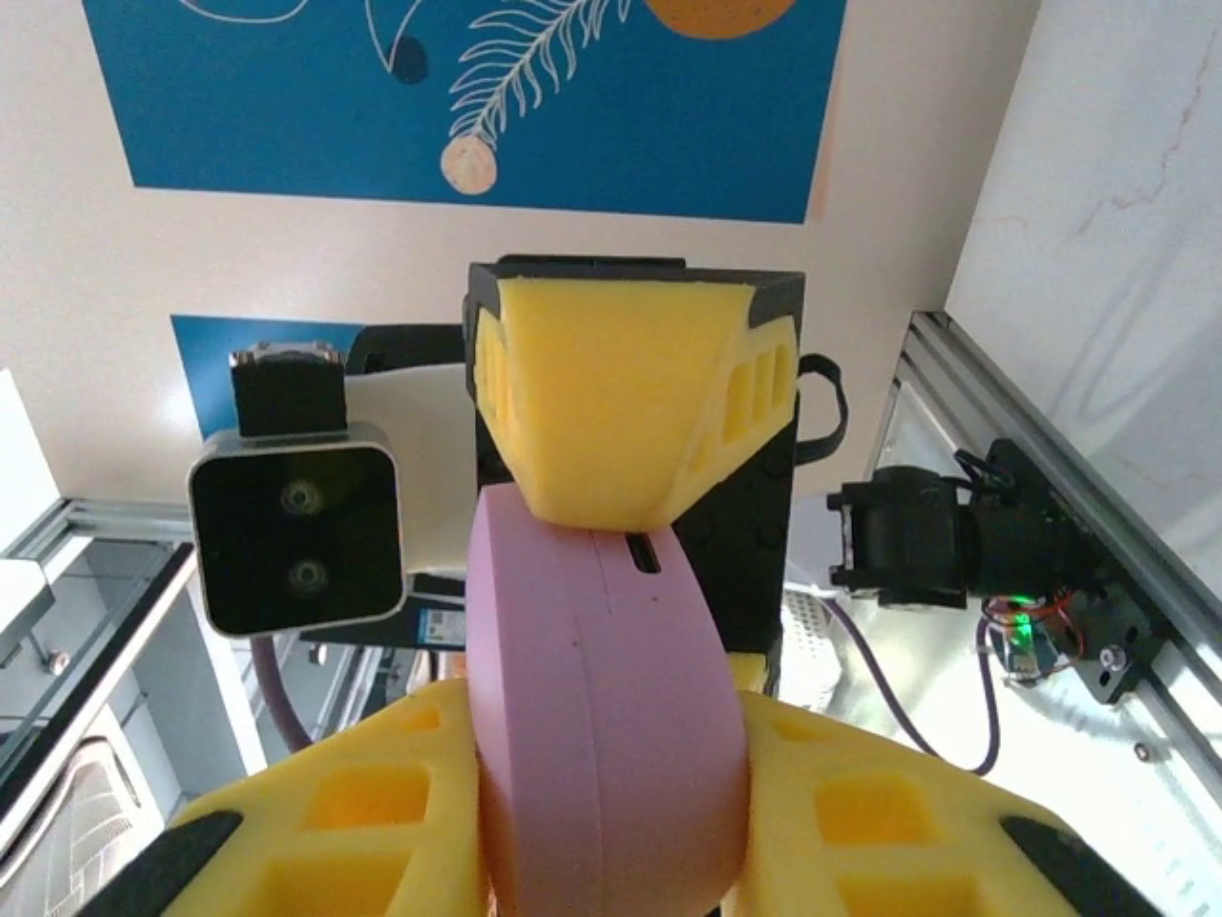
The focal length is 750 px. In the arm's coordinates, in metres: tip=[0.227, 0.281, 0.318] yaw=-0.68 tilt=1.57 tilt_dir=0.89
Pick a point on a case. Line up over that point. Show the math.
Case: pixel (596, 669)
Going straight down, the gripper lands: right of the image
Offset right in the image: about 0.021 m, ignoring height (the point only appears left of the landing spot because of the viewpoint)
Offset up in the image: about -0.012 m
Image right, in the arm's axes = (cos(yaw), sin(yaw)) = (cos(-0.68), sin(-0.68)) = (0.778, -0.629)
Image up, in the arm's axes = (-sin(yaw), cos(yaw)) = (0.629, 0.778)
Move = offset right * image right + offset up * image up = 0.021 * (0.778, -0.629) + (-0.012) * (0.629, 0.778) = (0.009, -0.023) m
New position = tip + move = (0.227, 0.281) + (0.009, -0.023) = (0.236, 0.258) m
Length of the move = sqrt(0.009^2 + (-0.023)^2) = 0.025 m
Lined up already (within 0.02 m)? 0.025 >= 0.02, so no
